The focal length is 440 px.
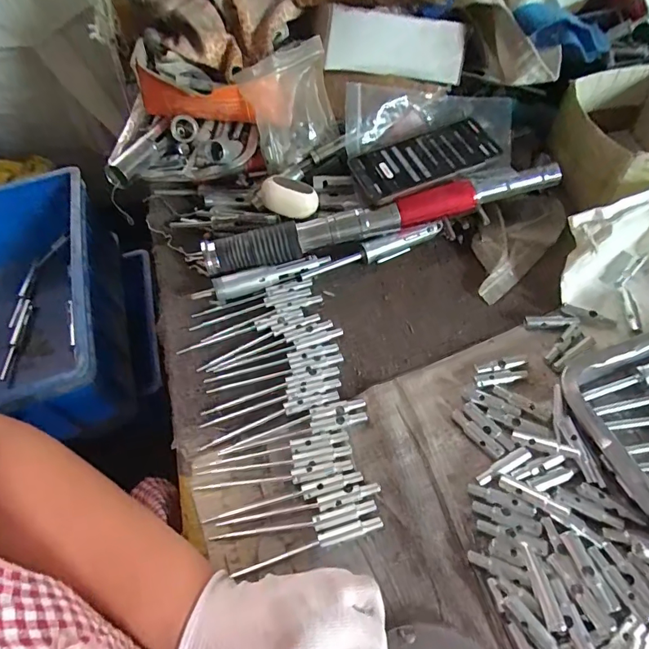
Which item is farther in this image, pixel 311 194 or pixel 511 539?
pixel 311 194

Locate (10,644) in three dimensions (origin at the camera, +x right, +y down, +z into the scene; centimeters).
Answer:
(-13.0, 13.3, 18.4)

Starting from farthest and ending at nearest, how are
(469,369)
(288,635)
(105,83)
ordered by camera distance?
1. (105,83)
2. (469,369)
3. (288,635)

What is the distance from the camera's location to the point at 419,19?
491mm

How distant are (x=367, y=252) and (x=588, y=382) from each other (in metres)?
0.25

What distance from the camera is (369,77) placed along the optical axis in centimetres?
51.6

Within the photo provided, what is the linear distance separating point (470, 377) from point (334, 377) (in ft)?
0.41

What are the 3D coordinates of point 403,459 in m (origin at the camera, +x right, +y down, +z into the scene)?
(0.065, 0.110, 0.360)

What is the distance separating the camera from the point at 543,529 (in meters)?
0.33

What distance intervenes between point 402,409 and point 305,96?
0.38 meters

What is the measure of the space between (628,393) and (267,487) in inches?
12.75

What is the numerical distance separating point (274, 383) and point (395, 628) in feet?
0.69

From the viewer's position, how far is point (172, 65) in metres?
0.49

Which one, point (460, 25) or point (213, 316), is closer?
point (213, 316)

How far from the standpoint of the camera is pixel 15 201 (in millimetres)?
659

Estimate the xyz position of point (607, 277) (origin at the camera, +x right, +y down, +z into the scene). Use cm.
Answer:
(30.0, -5.0, 46.7)

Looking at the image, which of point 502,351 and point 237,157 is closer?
point 502,351

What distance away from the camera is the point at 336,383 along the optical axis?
41.0 cm

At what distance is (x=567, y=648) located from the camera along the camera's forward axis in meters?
0.29

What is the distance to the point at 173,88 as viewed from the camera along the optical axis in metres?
0.47

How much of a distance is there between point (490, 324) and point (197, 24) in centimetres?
44.9

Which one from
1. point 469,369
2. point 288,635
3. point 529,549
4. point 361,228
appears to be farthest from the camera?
point 361,228

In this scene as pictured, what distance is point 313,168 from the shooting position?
52.2 cm
